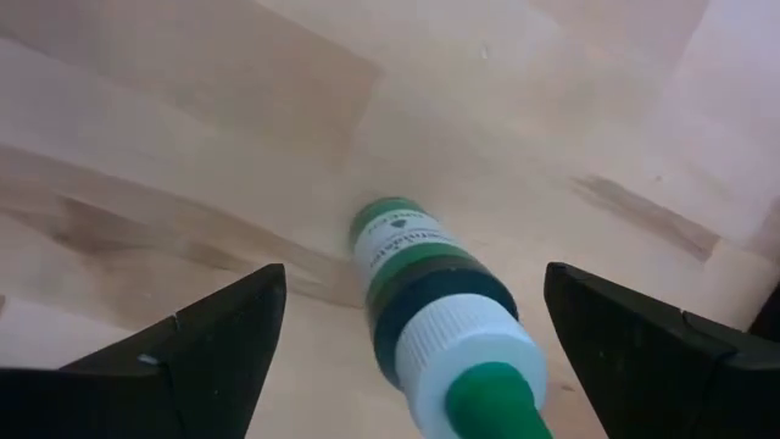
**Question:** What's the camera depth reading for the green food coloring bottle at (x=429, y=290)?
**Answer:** About 9.6 centimetres.

